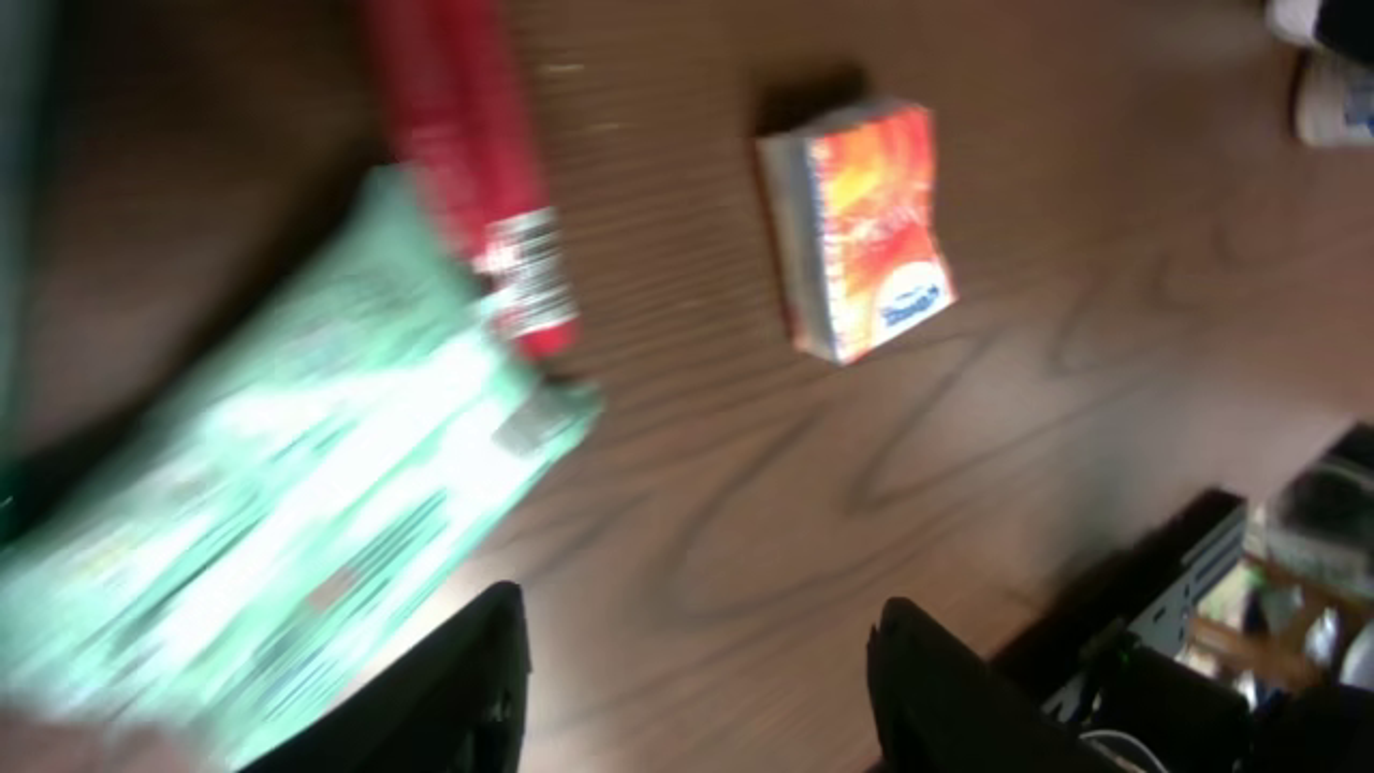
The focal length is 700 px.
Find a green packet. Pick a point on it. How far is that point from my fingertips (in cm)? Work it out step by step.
Where the fingertips would meet: at (686, 632), depth: about 9.5 cm
Green packet: at (222, 576), depth: about 14.2 cm
Forward = object depth - fingertip depth = 14.2 - 9.5 = 4.7 cm
Right of the fingertips: about -9.6 cm
Down from the fingertips: about 0.5 cm
Total distance = sqrt(forward^2 + right^2 + down^2) = sqrt(4.7^2 + (-9.6)^2 + 0.5^2) = 10.7 cm
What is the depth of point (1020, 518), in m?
0.37
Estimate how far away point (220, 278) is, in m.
0.15
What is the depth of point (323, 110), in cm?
15.2
